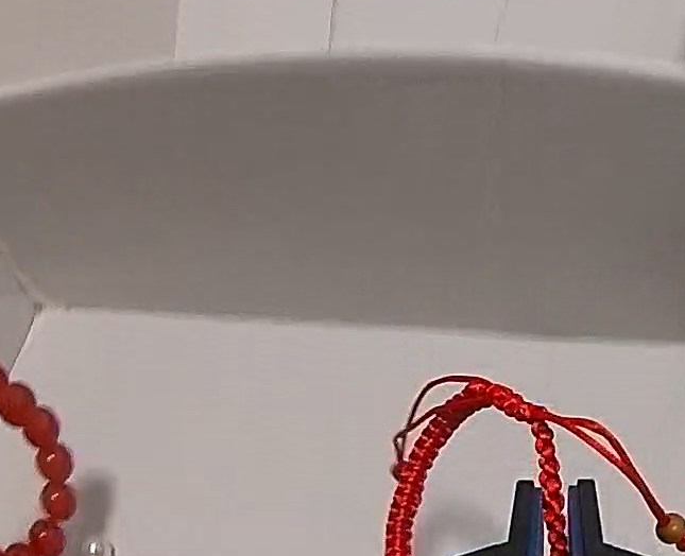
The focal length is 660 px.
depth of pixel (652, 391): 22 cm
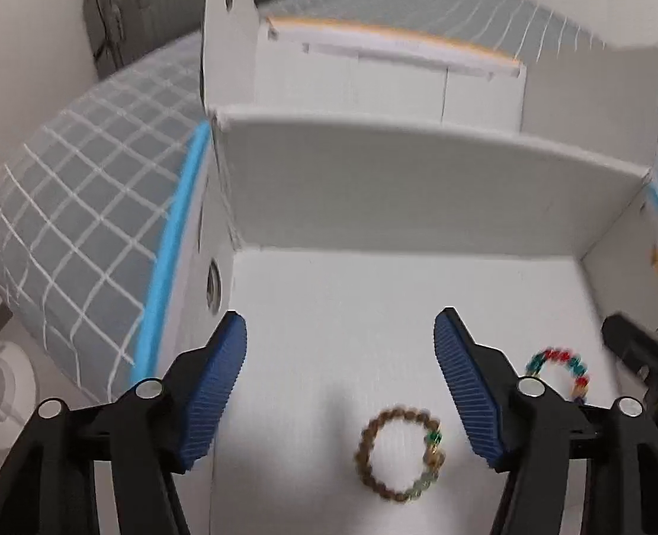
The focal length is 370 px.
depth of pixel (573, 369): 24 cm
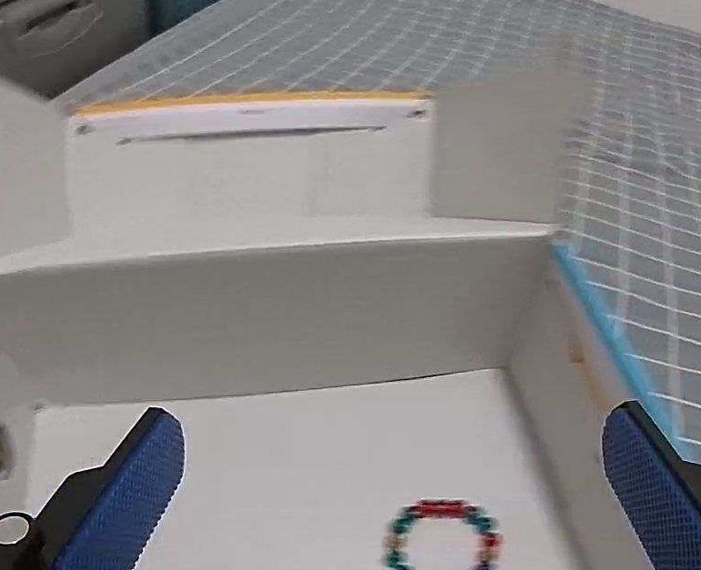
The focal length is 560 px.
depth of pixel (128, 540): 9 cm
